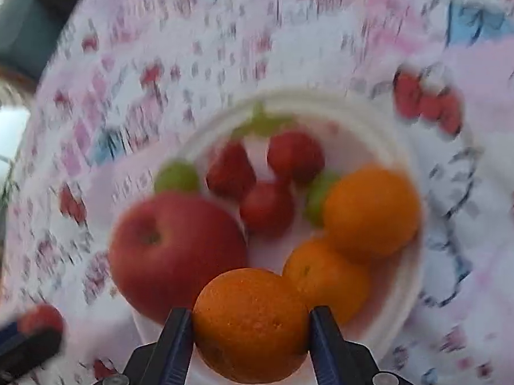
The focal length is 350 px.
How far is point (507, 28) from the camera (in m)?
0.140
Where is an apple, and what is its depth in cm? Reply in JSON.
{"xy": [170, 242], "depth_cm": 17.7}
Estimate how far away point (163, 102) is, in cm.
29.2
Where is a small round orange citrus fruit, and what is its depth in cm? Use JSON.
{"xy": [371, 214], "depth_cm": 13.9}
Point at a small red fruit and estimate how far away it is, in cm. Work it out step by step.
Pixel: (265, 211)
Edge pixels: (267, 182), (267, 237)
Span in pixels = 237 - 182 = 55 px
Physical span ≈ 3.2 cm
Depth = focal length · physical span / span in pixels = 350 · 3.2 / 55 = 20.4 cm
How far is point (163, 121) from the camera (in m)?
0.282
